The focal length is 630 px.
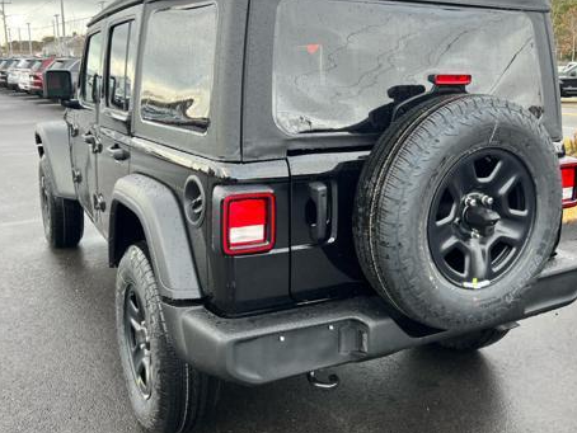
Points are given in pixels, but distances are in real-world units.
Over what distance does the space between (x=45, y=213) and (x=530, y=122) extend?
16.0 feet

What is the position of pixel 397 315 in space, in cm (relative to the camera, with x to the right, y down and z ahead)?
(42, 38, 242)

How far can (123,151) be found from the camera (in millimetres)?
3202

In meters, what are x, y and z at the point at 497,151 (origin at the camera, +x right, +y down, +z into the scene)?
(0.78, -0.24, 2.29)

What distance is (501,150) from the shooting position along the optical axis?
2.30 meters

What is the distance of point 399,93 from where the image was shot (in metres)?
2.54

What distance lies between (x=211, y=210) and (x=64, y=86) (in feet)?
9.69

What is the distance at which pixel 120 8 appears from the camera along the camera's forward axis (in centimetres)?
339

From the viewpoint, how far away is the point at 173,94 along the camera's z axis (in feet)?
8.84

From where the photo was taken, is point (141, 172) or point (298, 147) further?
point (141, 172)

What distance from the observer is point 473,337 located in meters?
3.54

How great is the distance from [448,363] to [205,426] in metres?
1.42

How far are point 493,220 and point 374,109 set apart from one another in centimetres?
64

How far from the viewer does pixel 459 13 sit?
2.68 metres

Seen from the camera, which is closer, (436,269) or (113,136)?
(436,269)

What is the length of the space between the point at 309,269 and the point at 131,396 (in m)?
1.20

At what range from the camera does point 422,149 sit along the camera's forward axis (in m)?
2.14

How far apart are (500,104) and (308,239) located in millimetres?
875

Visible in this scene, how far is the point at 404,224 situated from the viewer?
2.14 meters

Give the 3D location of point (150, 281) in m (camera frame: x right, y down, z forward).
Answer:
(-0.57, 0.27, 2.66)

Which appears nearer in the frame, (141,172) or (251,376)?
(251,376)
